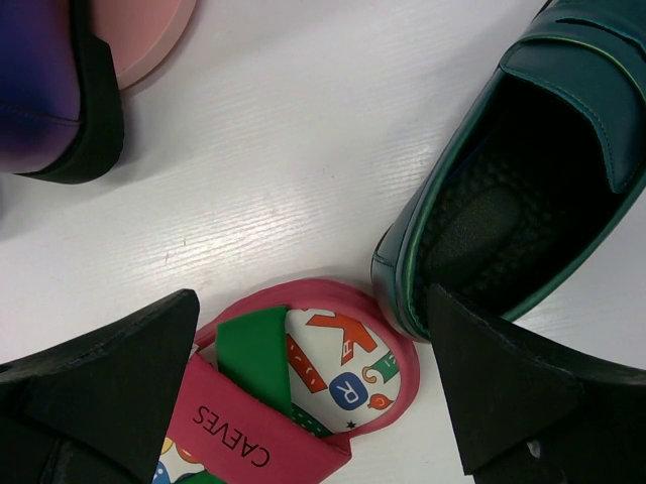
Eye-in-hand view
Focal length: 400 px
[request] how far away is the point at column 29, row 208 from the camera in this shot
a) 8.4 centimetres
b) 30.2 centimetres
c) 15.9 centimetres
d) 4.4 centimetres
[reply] b
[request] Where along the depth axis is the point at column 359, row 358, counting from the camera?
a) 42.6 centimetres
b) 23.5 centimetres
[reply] b
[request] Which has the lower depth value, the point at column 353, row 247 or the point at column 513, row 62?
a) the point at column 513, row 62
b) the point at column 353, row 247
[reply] a
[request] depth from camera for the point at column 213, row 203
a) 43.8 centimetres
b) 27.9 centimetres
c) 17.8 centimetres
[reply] b
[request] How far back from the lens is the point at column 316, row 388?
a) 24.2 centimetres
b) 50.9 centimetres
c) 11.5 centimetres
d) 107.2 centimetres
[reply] a
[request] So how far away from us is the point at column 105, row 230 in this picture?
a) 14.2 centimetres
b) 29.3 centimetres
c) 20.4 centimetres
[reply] b
